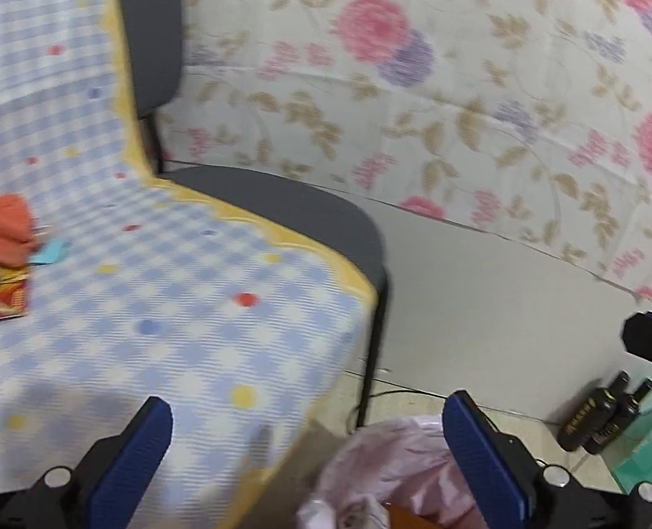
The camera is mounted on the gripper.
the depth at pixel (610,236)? 51.0cm
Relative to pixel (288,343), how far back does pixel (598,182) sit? 23.9cm
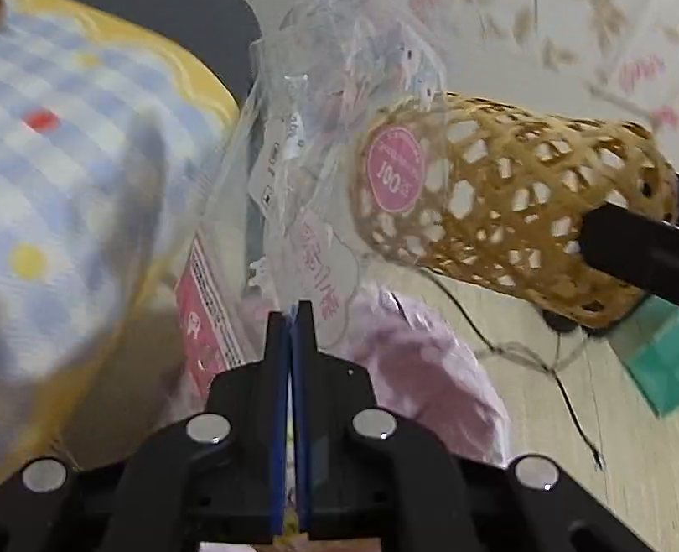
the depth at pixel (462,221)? 14.6cm
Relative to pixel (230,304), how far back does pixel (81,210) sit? 3.8cm
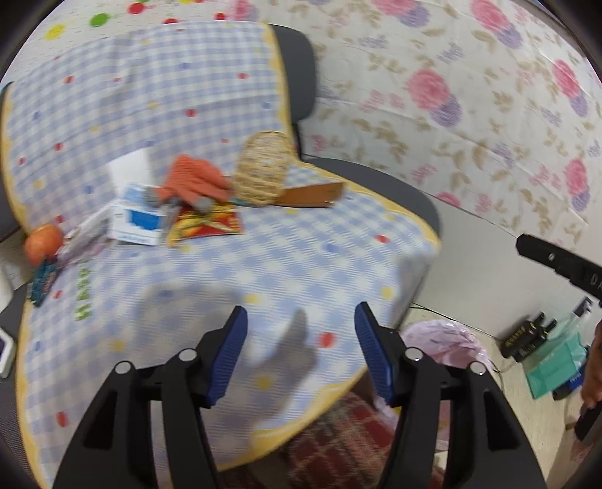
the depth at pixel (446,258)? 61.3cm
